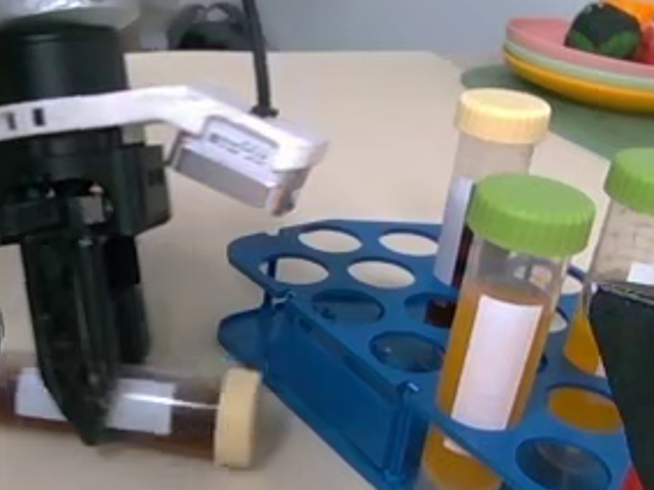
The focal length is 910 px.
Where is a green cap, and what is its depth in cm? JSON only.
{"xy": [539, 216], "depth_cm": 26.1}
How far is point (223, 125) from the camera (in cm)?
29.6
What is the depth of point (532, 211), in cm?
26.2
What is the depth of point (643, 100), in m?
0.737
